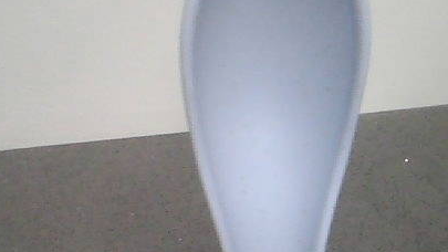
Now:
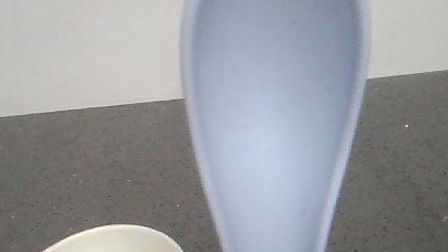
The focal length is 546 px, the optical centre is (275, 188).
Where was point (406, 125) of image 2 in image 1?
[406, 159]
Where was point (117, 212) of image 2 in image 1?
[119, 246]
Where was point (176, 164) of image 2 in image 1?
[178, 197]
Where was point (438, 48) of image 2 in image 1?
[437, 83]
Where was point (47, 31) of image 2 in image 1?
[53, 67]
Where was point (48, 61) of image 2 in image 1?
[53, 95]
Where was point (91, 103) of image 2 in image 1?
[95, 136]
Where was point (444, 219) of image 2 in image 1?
out of view
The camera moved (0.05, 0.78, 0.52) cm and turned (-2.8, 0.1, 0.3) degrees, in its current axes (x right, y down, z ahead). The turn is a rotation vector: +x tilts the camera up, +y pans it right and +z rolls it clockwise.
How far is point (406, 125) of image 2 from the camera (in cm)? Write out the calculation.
In image 1: (406, 159)
Lens distortion: small
Corrected for the turn = (406, 159) rotated by (2.8, -0.1, -0.3) degrees = (405, 131)
Shift in y = 131 - 125 = 6 px, too small to triangulate
Estimated depth: about 60.5 cm
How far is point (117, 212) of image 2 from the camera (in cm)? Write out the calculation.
In image 1: (119, 246)
Lens distortion: small
Corrected for the turn = (119, 246) rotated by (2.8, -0.1, -0.3) degrees = (119, 220)
Shift in y = 220 - 212 = 8 px, too small to triangulate
Estimated depth: about 50.9 cm
